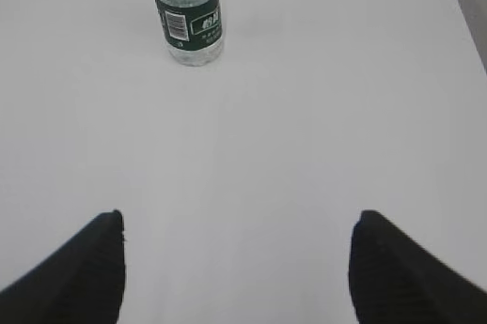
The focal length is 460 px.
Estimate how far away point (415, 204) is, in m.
0.378
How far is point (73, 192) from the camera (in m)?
0.390
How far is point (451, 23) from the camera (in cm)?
51.7
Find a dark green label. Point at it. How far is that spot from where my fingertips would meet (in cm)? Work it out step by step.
Where the fingertips would meet: pixel (234, 227), depth ≈ 12.1 cm
Dark green label: pixel (192, 27), depth ≈ 43.2 cm
Forward = object depth - fingertip depth = 43.2 - 12.1 = 31.1 cm
Right of the fingertips ≈ -4.3 cm
Down from the fingertips ≈ -12.2 cm
Distance = sqrt(forward^2 + right^2 + down^2) = sqrt(31.1^2 + (-4.3)^2 + (-12.2)^2) = 33.7 cm
